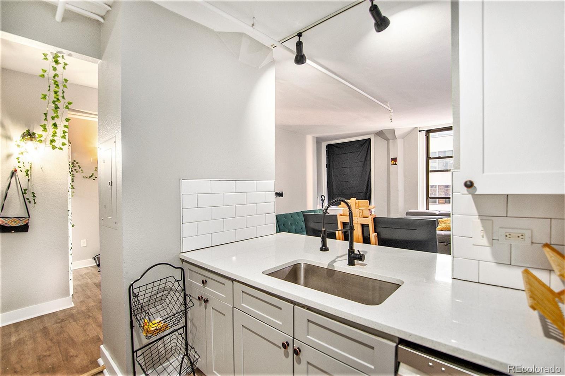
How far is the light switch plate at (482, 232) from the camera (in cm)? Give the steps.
Endpoints: (482, 219), (482, 246)
Physical size ≈ 12.3 cm
Size in pixels = 246 − 219 = 27 px
Focal length ≈ 260 px
Depth = focal length × physical size ÷ size in pixels = 260 × 12.3 ÷ 27 = 118.4 cm
